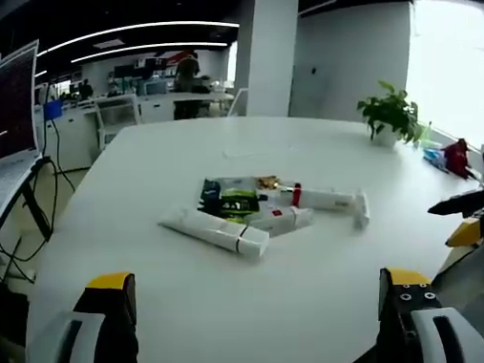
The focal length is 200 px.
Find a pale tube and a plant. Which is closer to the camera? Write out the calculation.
Pale tube: pixel (239, 238), depth ≈ 27.2 cm
Plant: pixel (391, 111), depth ≈ 82.8 cm
Depths: 27.2 < 82.8
Answer: pale tube
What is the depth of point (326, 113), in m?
3.12
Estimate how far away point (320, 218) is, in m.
0.37
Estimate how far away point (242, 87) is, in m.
2.84
